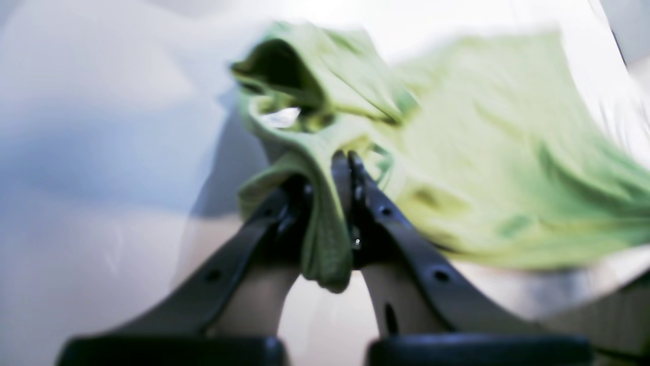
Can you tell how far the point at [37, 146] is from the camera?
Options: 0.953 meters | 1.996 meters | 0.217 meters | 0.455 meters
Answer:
0.217 meters
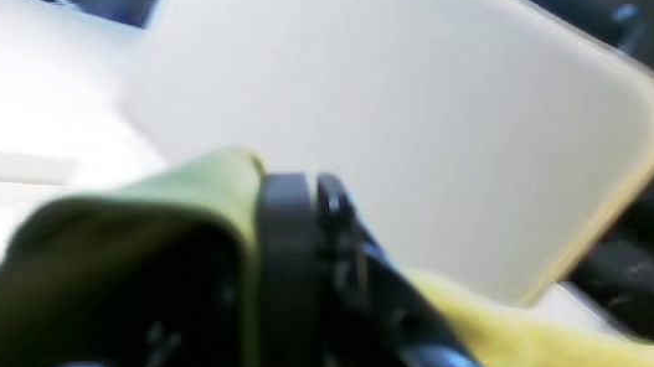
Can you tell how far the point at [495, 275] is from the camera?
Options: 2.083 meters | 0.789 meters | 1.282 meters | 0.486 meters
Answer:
0.789 meters
